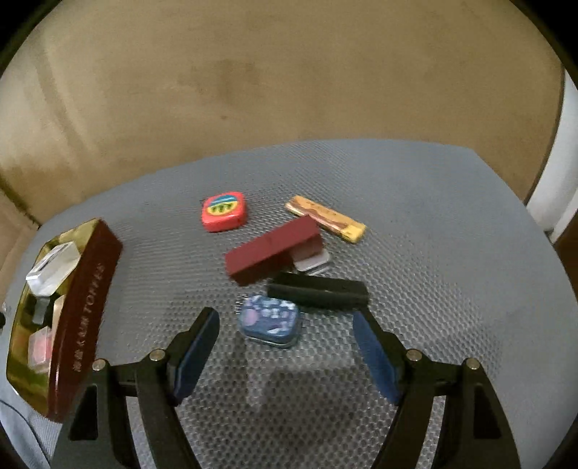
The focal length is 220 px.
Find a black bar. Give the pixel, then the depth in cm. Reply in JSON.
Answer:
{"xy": [318, 294], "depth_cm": 14.9}

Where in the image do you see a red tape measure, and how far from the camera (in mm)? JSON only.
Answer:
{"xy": [224, 211], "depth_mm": 219}

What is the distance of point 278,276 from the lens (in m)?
0.162

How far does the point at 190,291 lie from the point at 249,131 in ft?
0.833

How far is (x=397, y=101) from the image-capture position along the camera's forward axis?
0.276 m

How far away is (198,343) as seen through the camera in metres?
0.084

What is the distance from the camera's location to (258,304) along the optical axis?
142 mm

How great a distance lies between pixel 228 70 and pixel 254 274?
274 millimetres

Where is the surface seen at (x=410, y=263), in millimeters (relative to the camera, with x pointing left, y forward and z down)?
(-115, 185, 17)

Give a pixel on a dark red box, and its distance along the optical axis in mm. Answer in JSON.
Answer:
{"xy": [271, 251], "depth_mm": 170}

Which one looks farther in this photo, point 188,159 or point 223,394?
point 188,159

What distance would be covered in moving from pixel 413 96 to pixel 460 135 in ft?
0.518

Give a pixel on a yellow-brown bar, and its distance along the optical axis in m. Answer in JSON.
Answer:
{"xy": [325, 218], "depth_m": 0.213}

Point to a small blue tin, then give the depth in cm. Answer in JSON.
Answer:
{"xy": [271, 319], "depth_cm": 13.6}

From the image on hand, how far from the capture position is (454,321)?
0.476 feet

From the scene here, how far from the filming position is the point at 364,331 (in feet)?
0.309

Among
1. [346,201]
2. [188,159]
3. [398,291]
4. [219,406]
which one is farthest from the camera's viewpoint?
[188,159]

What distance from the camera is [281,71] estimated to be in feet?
0.780

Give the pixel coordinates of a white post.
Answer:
[553,173]

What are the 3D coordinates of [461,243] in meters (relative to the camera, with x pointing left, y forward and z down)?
(-0.194, 0.192, -0.003)

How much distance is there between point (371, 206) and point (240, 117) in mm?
229

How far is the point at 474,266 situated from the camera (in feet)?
0.569

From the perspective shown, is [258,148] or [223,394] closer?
[223,394]
